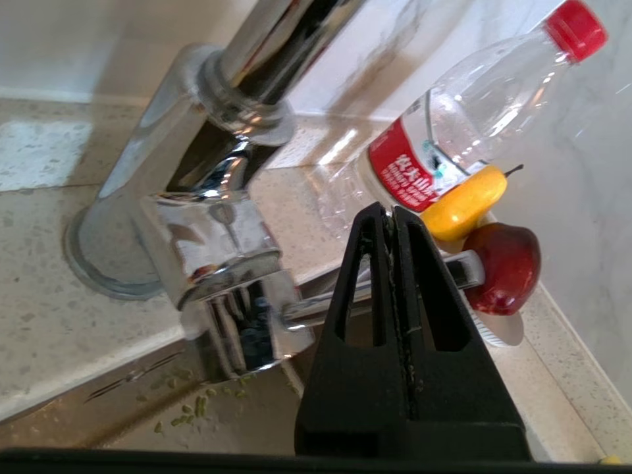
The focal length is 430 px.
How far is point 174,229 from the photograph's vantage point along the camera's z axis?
0.156 meters

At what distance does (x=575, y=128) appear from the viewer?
0.404 meters

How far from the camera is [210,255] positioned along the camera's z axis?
156mm

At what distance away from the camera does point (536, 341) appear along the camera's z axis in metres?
0.457

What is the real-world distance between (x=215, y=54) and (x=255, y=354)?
106 mm

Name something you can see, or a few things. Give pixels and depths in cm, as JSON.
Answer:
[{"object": "faucet", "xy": [214, 197], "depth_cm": 16.4}]

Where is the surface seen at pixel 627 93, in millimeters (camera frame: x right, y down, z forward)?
(291, -134, 373)

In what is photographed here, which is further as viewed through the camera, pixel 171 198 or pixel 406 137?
pixel 406 137

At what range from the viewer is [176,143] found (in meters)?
0.151

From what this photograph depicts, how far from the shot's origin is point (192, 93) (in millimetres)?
141

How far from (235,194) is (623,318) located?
43.7 centimetres

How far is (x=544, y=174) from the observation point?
0.429 metres

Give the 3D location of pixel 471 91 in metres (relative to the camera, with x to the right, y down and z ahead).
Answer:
(0.098, -0.091, 0.259)

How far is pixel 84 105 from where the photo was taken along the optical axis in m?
0.194

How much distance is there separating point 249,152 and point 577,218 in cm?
39.7

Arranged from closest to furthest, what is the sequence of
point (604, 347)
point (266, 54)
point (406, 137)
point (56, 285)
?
point (266, 54) → point (56, 285) → point (406, 137) → point (604, 347)

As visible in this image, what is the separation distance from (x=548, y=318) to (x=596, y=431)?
131 mm

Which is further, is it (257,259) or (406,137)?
(406,137)
